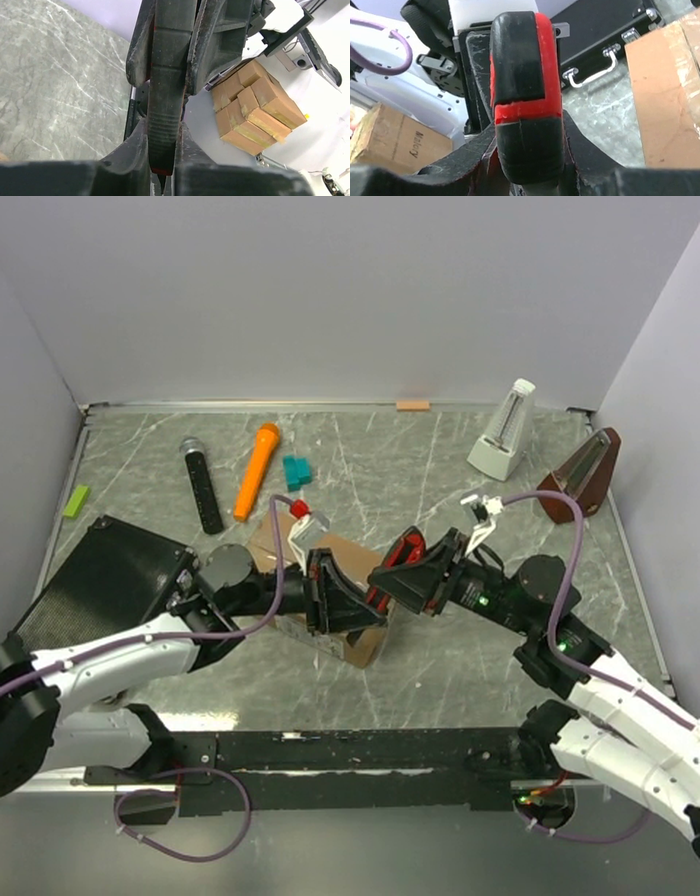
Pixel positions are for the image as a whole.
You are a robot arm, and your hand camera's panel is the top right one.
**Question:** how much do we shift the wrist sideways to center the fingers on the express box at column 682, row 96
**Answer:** 0.155 m to the right

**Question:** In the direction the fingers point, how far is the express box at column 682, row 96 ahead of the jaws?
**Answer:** 0.112 m

